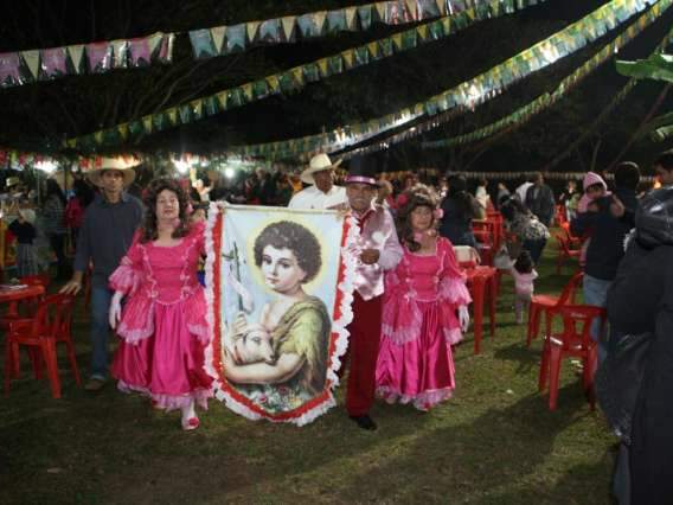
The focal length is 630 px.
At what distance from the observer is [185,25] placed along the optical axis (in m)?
14.8

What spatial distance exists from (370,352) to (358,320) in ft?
0.85

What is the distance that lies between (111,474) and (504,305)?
6538 millimetres

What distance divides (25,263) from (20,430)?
6.11 meters

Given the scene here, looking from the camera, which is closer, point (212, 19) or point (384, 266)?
point (384, 266)

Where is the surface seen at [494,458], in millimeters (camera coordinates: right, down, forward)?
(1074, 1396, 4327)

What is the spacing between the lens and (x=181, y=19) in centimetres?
1473

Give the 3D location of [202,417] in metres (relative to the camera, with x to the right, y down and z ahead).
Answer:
(-1.07, 1.31, 5.00)

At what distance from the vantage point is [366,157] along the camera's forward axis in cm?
470

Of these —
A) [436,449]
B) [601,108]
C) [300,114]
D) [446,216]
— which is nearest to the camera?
[436,449]

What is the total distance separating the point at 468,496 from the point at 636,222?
2119 millimetres

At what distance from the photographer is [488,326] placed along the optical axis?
8008 millimetres

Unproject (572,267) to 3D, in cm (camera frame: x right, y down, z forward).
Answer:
(489, 31, 1321)

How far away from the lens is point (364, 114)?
78.6 feet

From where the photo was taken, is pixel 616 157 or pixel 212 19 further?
pixel 616 157

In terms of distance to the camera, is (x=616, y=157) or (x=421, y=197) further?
(x=616, y=157)

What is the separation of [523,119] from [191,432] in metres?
12.5

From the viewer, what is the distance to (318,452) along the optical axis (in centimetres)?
438

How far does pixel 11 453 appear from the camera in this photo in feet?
14.1

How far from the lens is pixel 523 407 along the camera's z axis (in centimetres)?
526

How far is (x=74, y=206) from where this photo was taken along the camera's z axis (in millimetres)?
11886

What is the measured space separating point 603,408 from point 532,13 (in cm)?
2950

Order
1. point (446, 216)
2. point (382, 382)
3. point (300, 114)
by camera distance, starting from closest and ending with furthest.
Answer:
point (382, 382)
point (446, 216)
point (300, 114)
